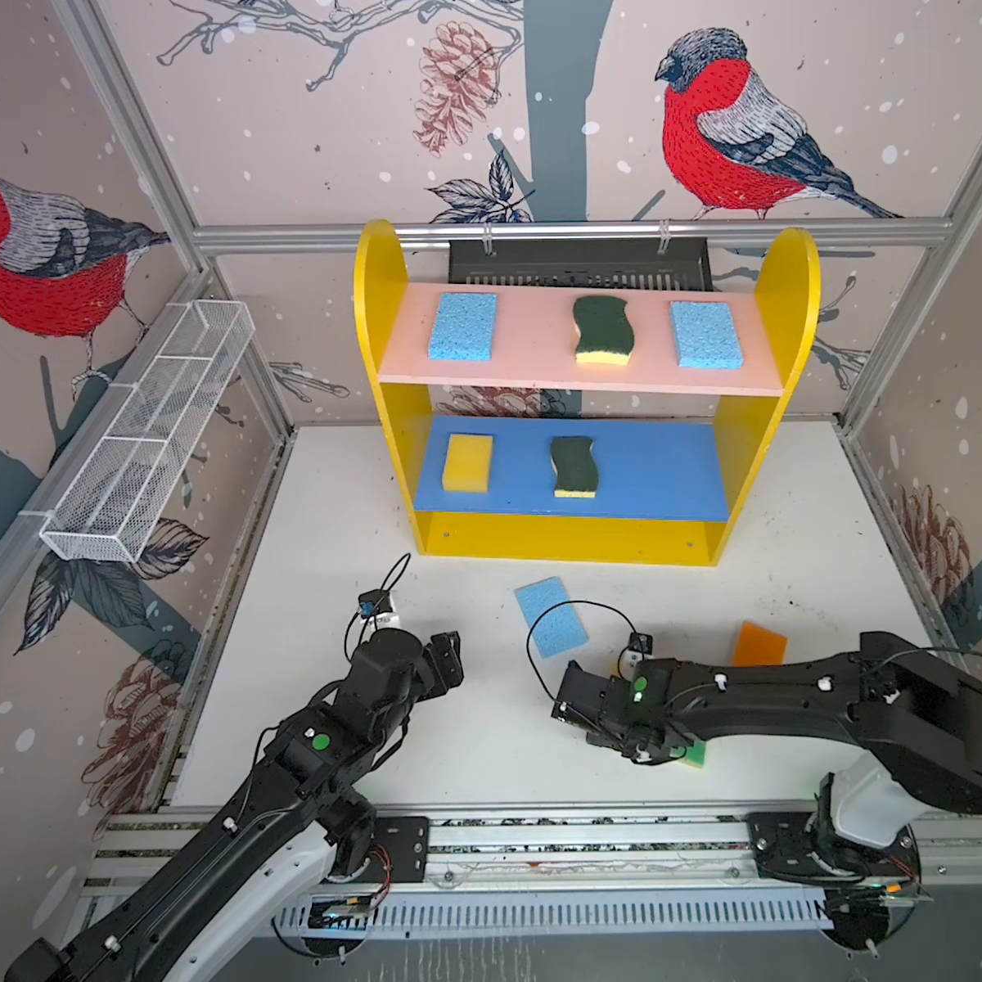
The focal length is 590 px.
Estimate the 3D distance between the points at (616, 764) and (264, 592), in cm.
62.7
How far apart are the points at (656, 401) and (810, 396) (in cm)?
30.7
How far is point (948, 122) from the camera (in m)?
0.85
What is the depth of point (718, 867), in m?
0.73
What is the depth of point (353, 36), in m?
0.78
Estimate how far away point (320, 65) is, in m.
0.80
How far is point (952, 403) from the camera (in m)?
0.95
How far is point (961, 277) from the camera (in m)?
0.98
